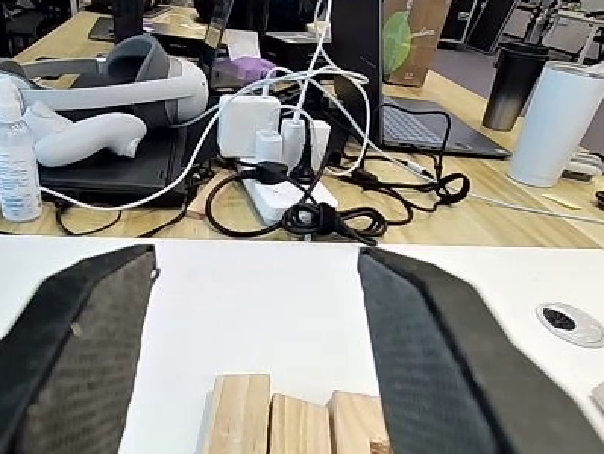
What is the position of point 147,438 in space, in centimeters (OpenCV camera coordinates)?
(-9.1, 12.5, 25.9)

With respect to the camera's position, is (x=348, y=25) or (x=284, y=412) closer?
(x=284, y=412)

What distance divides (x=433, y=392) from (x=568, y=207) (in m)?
0.737

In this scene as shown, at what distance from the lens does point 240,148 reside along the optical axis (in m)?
0.588

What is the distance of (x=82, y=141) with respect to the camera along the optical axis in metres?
0.490

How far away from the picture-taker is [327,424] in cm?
26.5

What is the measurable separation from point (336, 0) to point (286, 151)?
1.156 ft

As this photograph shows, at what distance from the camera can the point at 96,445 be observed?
0.223ft

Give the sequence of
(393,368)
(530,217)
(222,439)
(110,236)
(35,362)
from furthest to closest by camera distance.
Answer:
(530,217)
(110,236)
(222,439)
(393,368)
(35,362)

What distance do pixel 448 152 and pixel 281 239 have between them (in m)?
0.472

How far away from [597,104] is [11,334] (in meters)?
0.807

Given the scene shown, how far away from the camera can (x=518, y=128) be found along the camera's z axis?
1.036 metres

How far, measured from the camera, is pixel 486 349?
65 millimetres

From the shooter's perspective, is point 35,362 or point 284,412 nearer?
point 35,362

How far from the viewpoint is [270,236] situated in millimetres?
497

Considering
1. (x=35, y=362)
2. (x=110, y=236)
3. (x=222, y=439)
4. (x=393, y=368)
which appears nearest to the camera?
(x=35, y=362)

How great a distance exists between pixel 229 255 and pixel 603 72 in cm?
58.0

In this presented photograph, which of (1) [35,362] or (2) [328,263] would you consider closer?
(1) [35,362]

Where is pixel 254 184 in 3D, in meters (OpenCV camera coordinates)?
(-0.059, -0.051, 0.553)

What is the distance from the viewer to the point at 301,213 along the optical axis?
0.504m

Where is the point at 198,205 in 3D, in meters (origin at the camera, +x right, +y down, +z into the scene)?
(-0.120, -0.025, 0.517)

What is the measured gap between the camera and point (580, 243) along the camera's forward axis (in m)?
0.607
